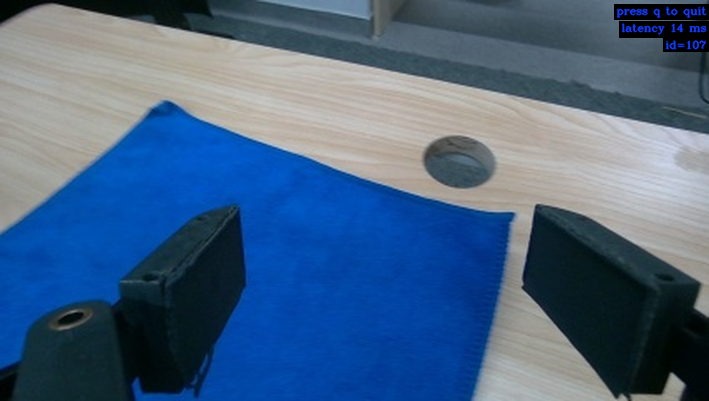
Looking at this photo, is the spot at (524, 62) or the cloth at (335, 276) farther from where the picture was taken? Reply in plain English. I'd go with the spot at (524, 62).
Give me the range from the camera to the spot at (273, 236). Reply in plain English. It's about 22.5 cm away.
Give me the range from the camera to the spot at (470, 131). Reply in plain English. It's roughly 27.2 cm from the lens.
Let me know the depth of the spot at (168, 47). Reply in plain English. About 37.2 cm.
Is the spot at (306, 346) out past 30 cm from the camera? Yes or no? No.
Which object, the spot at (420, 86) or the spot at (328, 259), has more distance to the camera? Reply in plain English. The spot at (420, 86), it's more distant.
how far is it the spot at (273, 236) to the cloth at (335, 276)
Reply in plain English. It's about 4.8 cm.
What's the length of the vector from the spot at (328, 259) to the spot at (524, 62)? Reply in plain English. ~132.2 cm
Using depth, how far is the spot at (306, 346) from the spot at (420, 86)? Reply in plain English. About 22.6 cm apart.
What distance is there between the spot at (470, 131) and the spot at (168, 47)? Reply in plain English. Looks like 31.5 cm.
